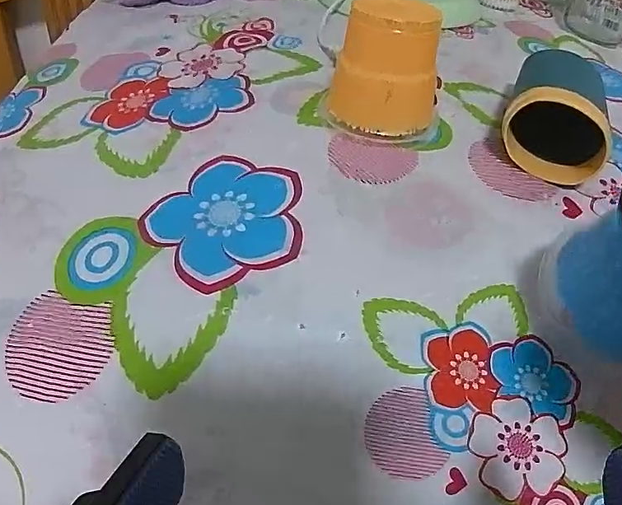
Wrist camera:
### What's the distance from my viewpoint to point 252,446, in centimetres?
17.8

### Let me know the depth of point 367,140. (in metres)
0.306

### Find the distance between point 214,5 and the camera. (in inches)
19.0

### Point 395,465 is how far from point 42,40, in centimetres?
70.1

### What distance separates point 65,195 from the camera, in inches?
10.8

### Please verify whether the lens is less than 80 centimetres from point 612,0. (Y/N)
Y

